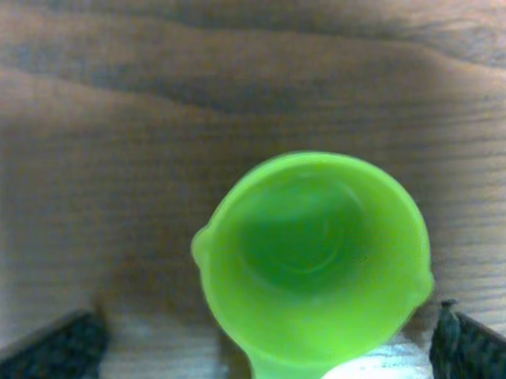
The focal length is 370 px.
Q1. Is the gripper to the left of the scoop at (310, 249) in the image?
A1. Yep.

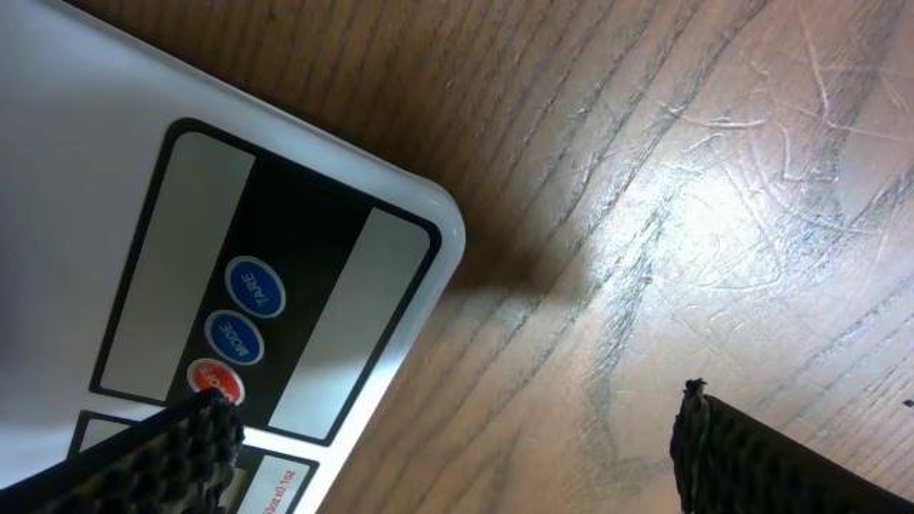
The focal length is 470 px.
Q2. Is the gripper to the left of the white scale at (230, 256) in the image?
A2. Nope.

